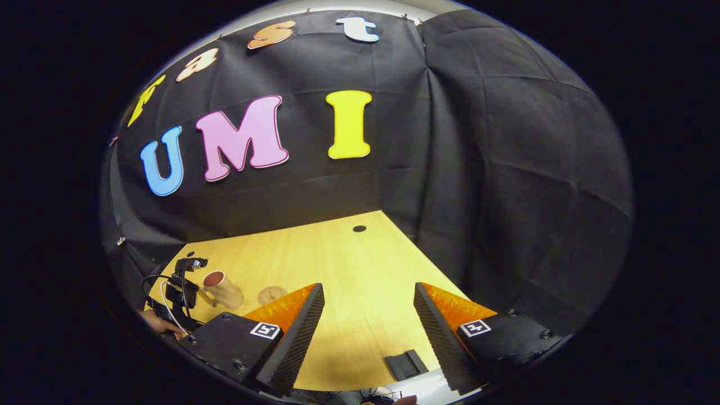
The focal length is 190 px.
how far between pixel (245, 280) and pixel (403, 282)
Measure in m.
approx. 0.477m
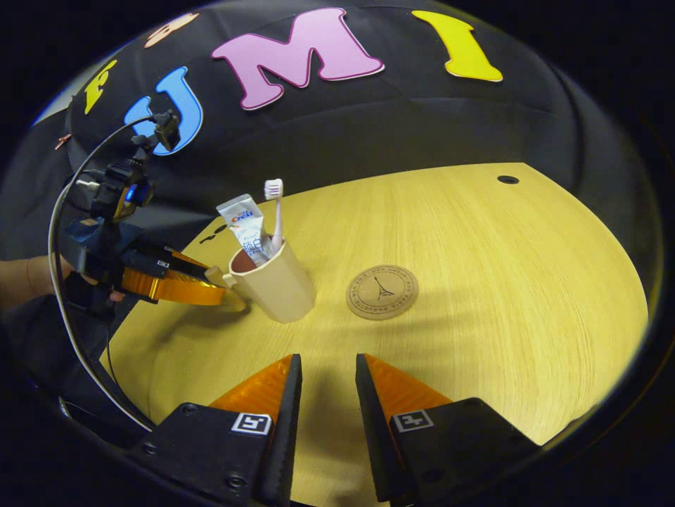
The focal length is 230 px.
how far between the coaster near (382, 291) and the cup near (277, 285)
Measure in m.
approx. 0.131m
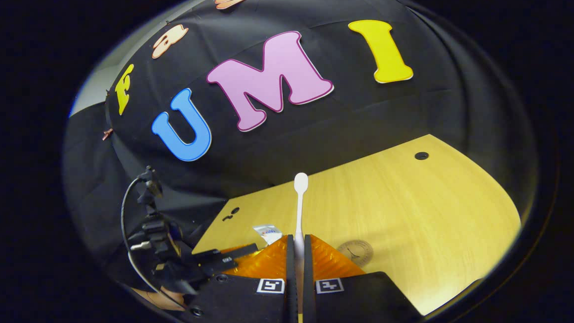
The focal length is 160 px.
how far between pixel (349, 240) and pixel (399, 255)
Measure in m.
approx. 0.137m
